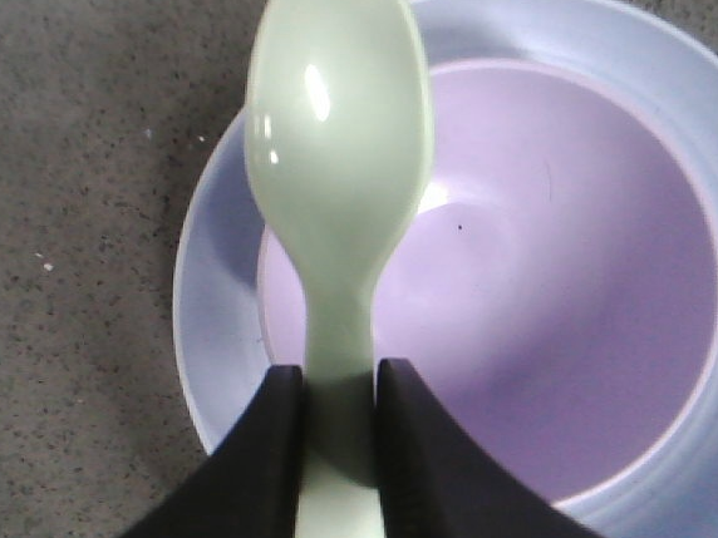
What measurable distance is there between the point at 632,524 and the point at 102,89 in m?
0.261

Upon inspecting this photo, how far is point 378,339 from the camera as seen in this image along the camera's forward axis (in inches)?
9.27

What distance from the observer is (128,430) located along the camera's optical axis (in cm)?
25.2

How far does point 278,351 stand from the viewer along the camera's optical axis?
195 mm

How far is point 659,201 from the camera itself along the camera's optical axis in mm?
193

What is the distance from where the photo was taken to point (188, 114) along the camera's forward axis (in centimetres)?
24.2

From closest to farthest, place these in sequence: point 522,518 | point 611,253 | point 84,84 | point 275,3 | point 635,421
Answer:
point 522,518 < point 275,3 < point 635,421 < point 611,253 < point 84,84

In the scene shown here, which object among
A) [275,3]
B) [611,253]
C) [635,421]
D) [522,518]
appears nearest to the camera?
[522,518]

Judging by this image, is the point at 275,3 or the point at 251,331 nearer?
the point at 275,3

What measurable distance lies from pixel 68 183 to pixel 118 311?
0.055 metres

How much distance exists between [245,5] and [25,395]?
0.591 ft

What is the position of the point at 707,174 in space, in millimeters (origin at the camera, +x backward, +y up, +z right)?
(-225, 33, 123)

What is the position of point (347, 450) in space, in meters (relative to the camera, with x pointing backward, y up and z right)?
(-0.108, -0.031, -0.002)

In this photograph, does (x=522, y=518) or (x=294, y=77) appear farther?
(x=294, y=77)

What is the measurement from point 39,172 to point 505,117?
0.182 m

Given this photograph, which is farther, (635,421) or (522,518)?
(635,421)

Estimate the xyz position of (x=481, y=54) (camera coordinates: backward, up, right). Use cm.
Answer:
(-22.1, 7.6, 4.4)

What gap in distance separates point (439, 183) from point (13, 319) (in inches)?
7.06

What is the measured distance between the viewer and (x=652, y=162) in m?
0.190

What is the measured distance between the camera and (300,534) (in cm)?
10.5

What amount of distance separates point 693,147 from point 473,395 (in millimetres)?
117

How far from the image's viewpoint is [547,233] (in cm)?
23.1

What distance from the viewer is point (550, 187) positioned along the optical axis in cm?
22.5
